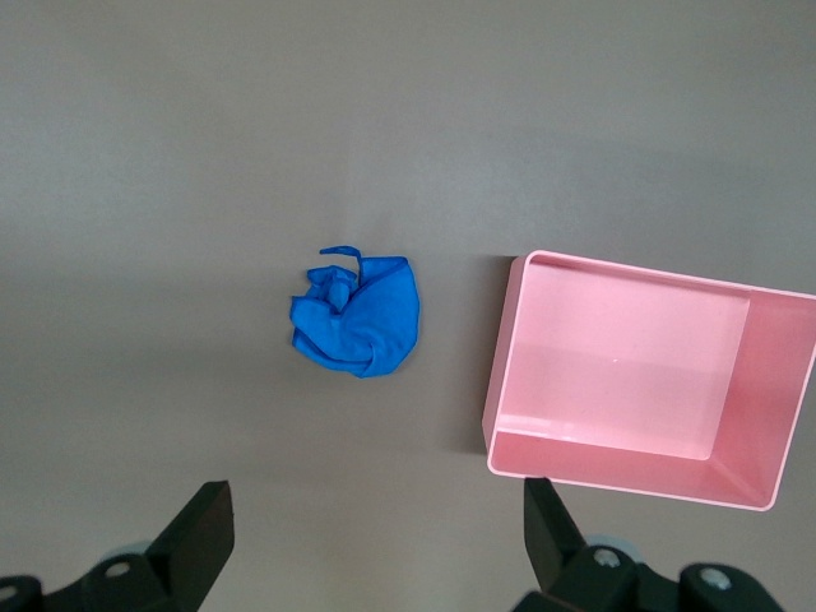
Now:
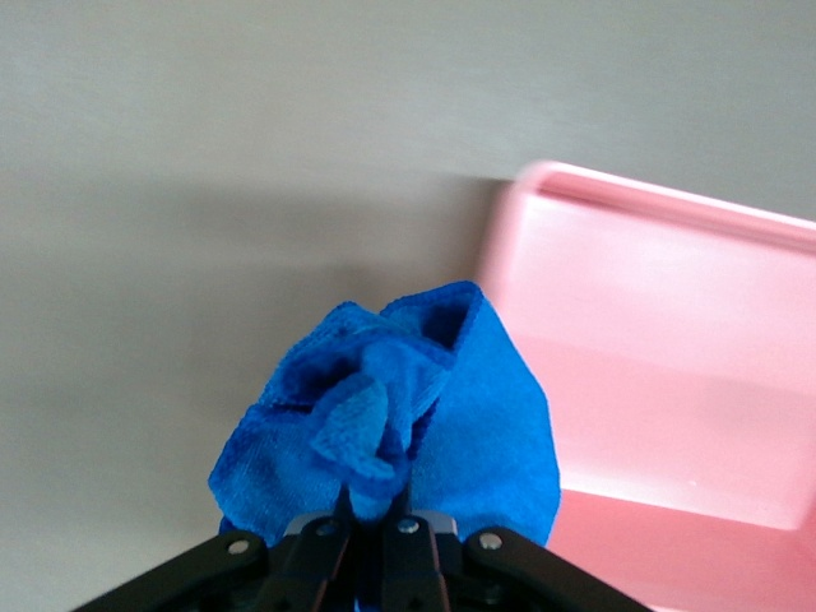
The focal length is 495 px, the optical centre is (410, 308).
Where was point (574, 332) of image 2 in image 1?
[556, 340]
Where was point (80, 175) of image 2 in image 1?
[276, 266]
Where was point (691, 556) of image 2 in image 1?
[639, 470]
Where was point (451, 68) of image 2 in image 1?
[478, 200]
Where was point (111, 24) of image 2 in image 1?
[300, 188]
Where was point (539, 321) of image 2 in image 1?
[536, 335]
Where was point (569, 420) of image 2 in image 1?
[559, 394]
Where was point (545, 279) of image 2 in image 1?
[537, 310]
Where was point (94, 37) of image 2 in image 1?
[290, 195]
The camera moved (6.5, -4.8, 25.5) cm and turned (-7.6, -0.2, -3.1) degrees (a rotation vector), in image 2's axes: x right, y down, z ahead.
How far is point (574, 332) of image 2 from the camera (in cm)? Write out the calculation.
In image 1: (556, 340)
Lens distortion: small
Corrected for the turn = (556, 340) rotated by (7.6, 0.2, 3.1) degrees = (558, 282)
Shift in y = 282 − 332 = -50 px
Pixels from centre = 282 − 308 = -26 px
Depth = (focal length × move down − pixels from centre × move ahead) / shift = (495 × (-4.8) − (-26) × 25.5) / (-50) = (-2376 − (-663)) / (-50) = -1713 / (-50) = 34.3 cm
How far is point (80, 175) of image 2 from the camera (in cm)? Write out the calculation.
In image 1: (276, 266)
Lens distortion: small
Corrected for the turn = (276, 266) rotated by (7.6, 0.2, 3.1) degrees = (279, 191)
Shift in x = 279 − 80 = 199 px
Pixels from centre = 279 − 410 = -131 px
Depth = (focal length × move right − pixels from centre × move ahead) / shift = (495 × 6.5 − (-131) × 25.5) / 199 = (3217.5 − (-3340.5)) / 199 = 6558 / 199 = 33.0 cm
